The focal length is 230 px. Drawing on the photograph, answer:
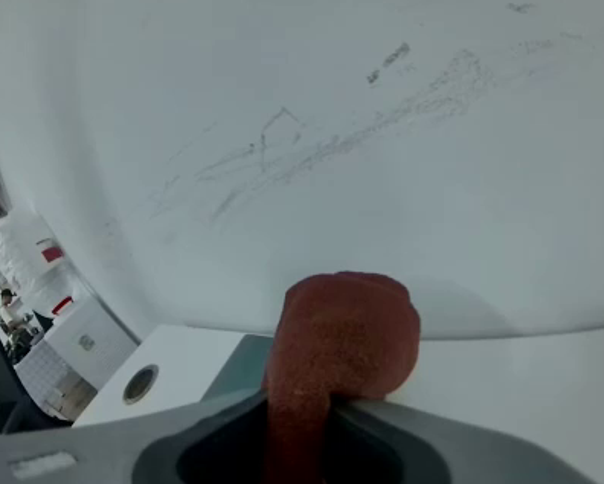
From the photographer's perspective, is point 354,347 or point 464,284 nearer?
point 354,347

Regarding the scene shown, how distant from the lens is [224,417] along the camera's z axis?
66 mm

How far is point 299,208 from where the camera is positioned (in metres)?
0.162

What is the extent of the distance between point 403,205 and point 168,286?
0.340 metres

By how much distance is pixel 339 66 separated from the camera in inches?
4.34

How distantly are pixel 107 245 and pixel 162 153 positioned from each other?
32.8 cm

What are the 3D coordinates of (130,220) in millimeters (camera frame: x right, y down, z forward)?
(-241, -37, 281)

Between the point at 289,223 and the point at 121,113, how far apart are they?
0.209 m

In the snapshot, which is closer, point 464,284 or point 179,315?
point 464,284

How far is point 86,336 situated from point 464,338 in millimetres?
1188

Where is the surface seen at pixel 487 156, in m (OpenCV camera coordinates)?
(0.093, -0.046, 0.099)

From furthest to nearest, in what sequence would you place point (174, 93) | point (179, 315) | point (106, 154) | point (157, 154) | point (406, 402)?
point (179, 315), point (106, 154), point (157, 154), point (174, 93), point (406, 402)

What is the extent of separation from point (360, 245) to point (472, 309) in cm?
9.1

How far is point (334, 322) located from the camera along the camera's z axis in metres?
0.104

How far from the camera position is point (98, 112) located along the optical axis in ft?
0.646

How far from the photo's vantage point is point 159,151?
0.631 feet

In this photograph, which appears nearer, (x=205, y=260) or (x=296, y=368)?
(x=296, y=368)

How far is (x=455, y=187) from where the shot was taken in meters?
0.113

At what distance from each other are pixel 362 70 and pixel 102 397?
1.592ft

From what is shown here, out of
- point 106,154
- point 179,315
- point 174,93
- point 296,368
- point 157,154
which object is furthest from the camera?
point 179,315

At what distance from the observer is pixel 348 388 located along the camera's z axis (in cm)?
8.8

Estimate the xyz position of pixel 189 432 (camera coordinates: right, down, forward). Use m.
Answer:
(-0.035, 0.059, 0.052)

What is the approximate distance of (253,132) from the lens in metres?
0.149
